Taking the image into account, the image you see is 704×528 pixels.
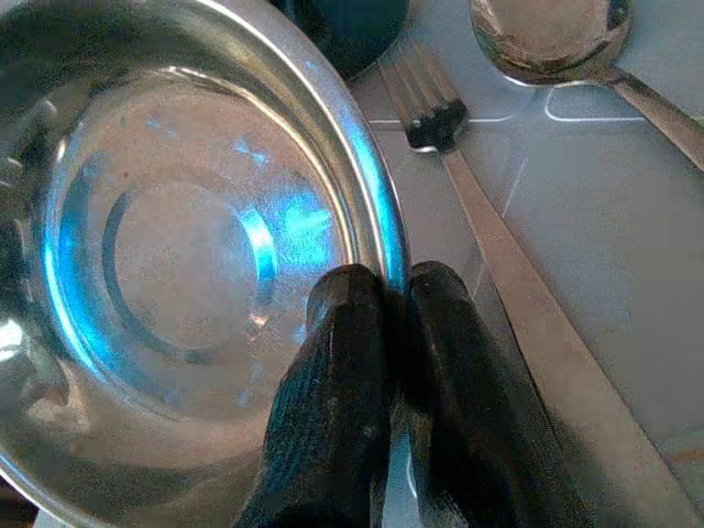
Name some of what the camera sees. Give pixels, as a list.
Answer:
- fork [496, 230]

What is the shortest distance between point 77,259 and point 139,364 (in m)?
0.041

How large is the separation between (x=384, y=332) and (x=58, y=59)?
0.114m

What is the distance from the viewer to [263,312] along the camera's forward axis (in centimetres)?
12.6

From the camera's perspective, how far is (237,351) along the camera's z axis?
131 millimetres

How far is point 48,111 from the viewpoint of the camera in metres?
0.129

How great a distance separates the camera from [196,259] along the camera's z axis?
13.2cm

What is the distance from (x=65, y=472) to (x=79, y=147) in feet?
0.326

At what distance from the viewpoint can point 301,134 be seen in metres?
0.108

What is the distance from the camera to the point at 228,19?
0.087m

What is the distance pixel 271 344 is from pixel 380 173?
66mm

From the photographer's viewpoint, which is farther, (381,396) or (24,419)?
(24,419)

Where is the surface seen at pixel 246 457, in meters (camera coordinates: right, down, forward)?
(-0.031, 0.057, 0.128)

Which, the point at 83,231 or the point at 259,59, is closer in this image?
the point at 259,59

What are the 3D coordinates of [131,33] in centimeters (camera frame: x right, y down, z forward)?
(-5.5, -5.5, 10.9)

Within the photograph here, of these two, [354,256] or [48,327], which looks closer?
[354,256]

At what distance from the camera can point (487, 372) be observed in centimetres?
6.2

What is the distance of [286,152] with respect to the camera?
4.49 inches
